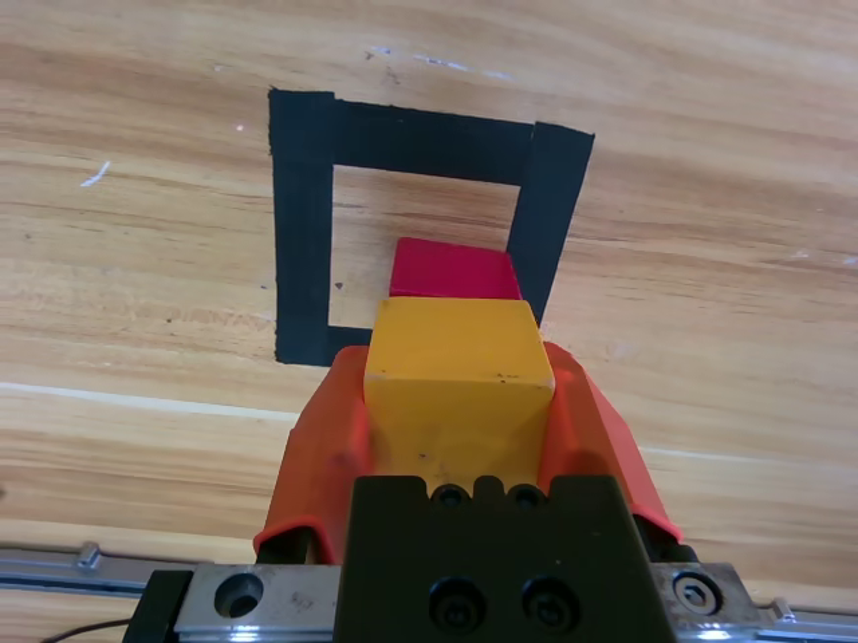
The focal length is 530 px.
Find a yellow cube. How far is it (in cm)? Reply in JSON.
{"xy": [457, 381], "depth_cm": 11.3}
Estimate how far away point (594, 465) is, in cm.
9.8
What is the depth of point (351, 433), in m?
0.107
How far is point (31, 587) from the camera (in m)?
0.274
